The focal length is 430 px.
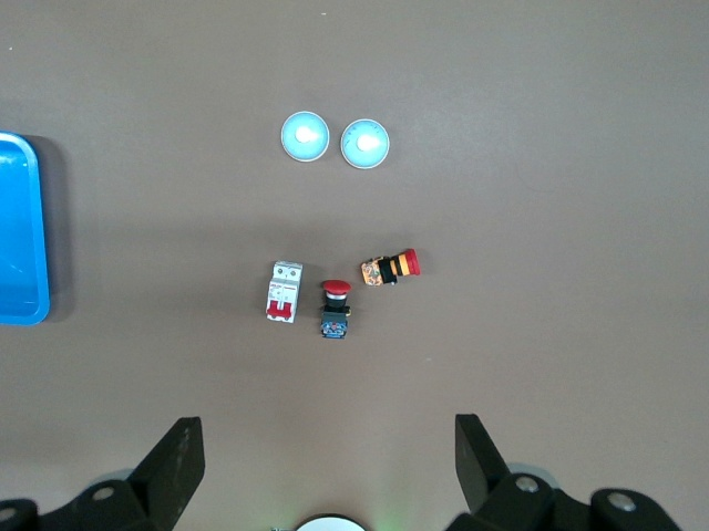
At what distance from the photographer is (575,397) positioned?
2.162 ft

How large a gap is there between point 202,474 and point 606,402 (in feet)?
2.266

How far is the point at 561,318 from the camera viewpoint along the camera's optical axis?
2.063ft

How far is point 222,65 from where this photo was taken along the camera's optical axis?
0.552 m

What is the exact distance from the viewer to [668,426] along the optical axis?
67.0cm

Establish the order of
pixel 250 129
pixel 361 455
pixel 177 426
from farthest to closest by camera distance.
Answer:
pixel 361 455 → pixel 250 129 → pixel 177 426

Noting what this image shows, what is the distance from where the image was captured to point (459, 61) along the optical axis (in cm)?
54.9

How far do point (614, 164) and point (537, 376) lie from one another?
1.065ft

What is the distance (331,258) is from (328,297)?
0.184ft

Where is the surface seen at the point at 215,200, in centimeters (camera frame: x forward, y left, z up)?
(59.1, 19.5, 9.2)

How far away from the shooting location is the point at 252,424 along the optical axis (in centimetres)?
67.0

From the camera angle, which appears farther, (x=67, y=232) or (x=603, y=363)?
(x=603, y=363)

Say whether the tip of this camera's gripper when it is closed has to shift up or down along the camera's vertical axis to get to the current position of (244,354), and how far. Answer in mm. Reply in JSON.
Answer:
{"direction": "down", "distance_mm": 71}

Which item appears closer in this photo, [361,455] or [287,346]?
[287,346]

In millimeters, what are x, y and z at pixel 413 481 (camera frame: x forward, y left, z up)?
(693, -92, -349)

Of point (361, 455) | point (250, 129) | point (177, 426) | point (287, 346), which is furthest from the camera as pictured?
point (361, 455)

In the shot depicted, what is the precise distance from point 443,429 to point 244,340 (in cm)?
33.9

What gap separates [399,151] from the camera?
57.5 centimetres

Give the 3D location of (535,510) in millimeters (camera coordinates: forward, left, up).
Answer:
(95, -40, -54)

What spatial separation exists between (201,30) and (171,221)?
0.829 feet

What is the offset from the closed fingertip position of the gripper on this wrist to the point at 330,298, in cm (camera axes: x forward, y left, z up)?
(42.8, 2.6, 1.7)

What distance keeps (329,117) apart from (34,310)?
0.496 metres

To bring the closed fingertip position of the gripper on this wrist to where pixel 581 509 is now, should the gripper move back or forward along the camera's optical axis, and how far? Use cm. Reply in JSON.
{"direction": "back", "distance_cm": 6.2}

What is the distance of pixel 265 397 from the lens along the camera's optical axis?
65.9 centimetres

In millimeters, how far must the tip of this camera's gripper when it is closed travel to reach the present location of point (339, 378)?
500

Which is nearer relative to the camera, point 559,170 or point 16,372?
point 559,170

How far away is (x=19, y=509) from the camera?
0.097 metres
